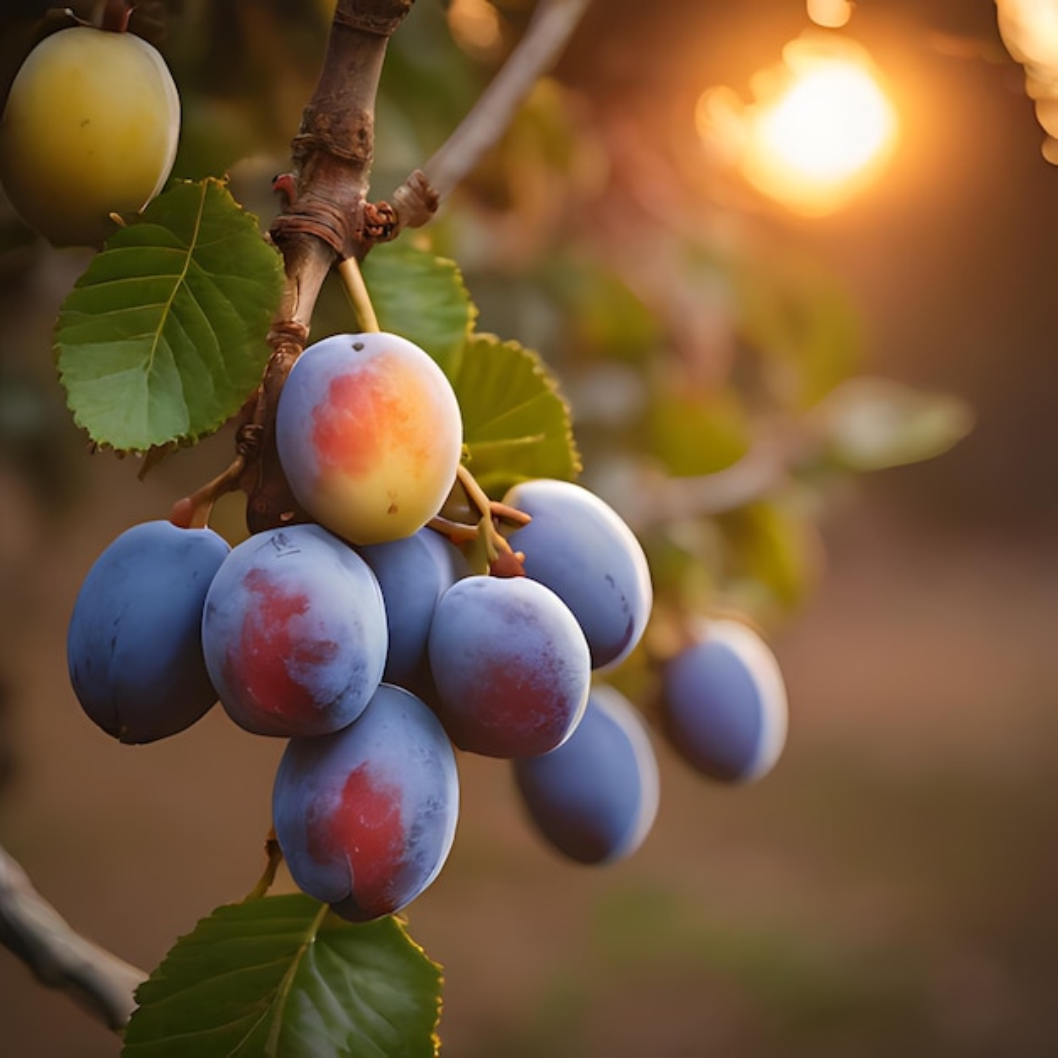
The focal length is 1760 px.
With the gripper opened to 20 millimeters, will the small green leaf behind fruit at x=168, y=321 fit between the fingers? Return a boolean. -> False
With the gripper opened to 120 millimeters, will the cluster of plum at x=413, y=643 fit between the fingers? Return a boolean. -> False
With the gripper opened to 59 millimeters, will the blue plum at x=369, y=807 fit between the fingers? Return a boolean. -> True
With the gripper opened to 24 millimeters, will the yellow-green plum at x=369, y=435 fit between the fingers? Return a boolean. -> False
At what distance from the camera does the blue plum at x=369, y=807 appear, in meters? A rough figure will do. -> Roughly 0.37 meters
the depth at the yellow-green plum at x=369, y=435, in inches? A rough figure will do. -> Roughly 14 inches
